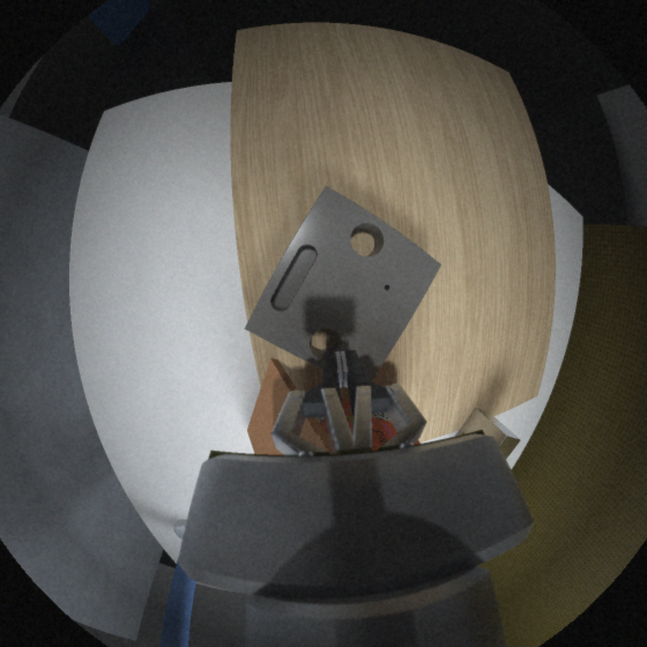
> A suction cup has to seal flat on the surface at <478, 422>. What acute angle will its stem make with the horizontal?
0 deg
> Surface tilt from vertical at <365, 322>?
90 deg
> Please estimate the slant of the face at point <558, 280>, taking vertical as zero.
90 deg
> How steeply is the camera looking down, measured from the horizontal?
75 deg
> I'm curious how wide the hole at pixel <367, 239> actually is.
3 centimetres
